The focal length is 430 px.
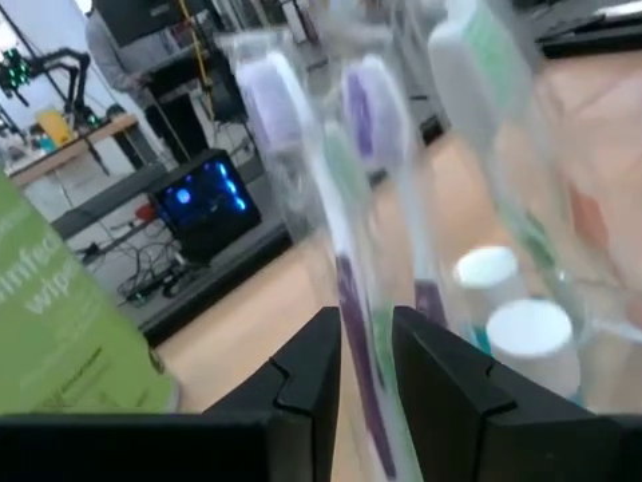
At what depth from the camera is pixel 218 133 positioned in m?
3.205

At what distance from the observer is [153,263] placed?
2.671 metres

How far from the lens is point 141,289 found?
245.8 centimetres

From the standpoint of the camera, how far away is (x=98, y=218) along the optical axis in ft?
7.891

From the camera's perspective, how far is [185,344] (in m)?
0.353

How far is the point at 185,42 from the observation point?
254.9cm

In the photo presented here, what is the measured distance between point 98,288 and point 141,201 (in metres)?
2.560

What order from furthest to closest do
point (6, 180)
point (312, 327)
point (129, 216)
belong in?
1. point (129, 216)
2. point (6, 180)
3. point (312, 327)

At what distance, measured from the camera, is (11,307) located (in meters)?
0.209

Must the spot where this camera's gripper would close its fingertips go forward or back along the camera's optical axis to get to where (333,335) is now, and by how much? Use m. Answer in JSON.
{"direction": "back", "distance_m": 0.022}

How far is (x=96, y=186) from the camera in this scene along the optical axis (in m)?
2.554

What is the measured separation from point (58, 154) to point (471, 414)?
2596 millimetres

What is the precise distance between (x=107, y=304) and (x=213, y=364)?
90mm

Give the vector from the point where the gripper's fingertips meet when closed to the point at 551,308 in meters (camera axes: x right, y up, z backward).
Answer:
(0.056, 0.001, -0.015)

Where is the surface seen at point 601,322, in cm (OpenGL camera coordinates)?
(14.5, -4.2, -22.2)

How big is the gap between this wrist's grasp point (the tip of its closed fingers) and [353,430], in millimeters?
142

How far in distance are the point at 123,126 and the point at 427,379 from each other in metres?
2.588

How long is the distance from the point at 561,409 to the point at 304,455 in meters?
0.036

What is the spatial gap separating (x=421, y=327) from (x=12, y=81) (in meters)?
2.969

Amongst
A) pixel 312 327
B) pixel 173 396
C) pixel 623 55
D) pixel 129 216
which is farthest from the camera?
pixel 129 216

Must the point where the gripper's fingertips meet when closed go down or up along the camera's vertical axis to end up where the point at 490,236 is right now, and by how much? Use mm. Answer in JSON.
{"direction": "up", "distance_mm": 24}

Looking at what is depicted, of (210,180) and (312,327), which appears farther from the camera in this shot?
(210,180)

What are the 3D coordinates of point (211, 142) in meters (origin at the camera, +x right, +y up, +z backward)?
(-0.777, 0.700, -3.100)

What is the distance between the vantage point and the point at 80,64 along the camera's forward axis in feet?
8.151

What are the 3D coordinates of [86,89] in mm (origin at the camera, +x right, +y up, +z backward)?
(-1367, 883, -2521)

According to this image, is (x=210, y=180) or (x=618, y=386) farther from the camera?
(x=210, y=180)
